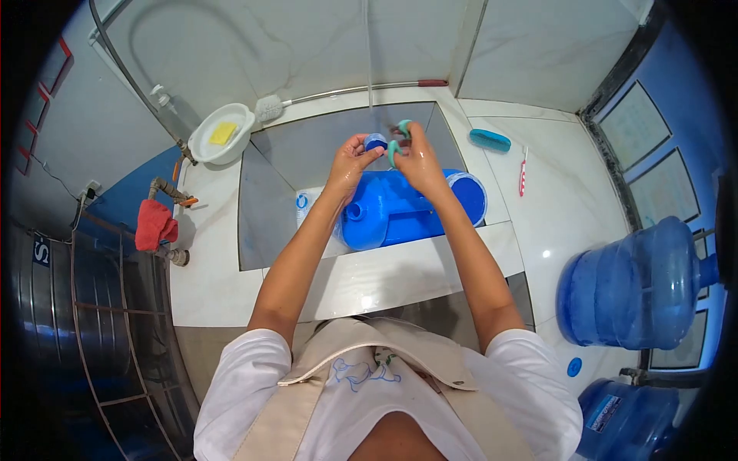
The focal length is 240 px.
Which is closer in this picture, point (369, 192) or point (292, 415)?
point (292, 415)

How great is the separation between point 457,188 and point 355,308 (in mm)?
324

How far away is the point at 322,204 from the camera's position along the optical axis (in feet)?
1.175

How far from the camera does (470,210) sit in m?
0.483

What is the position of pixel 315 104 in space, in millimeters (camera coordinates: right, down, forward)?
(-176, -376, 622)

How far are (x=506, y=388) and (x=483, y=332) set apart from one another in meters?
0.144

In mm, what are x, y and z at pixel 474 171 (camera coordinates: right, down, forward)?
(256, -152, 557)

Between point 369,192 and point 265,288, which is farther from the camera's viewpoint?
point 369,192

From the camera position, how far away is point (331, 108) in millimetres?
599

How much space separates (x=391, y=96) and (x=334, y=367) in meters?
0.680

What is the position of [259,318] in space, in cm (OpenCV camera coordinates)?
(-16.3, 12.5, 29.0)

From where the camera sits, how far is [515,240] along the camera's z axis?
1.652ft

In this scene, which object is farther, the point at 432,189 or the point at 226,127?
the point at 226,127

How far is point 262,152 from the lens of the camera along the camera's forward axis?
2.347 ft

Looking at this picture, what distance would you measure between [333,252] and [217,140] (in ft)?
1.844

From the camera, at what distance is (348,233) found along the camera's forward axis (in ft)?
1.506

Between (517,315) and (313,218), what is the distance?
340 millimetres

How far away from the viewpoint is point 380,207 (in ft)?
1.428

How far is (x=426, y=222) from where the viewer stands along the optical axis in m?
0.507

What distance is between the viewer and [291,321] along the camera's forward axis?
0.318 meters

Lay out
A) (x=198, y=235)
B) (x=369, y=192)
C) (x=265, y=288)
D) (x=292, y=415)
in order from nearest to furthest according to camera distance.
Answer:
(x=292, y=415), (x=265, y=288), (x=369, y=192), (x=198, y=235)

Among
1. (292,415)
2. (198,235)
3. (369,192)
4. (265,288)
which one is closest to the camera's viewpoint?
(292,415)

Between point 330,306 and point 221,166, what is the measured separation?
500 mm
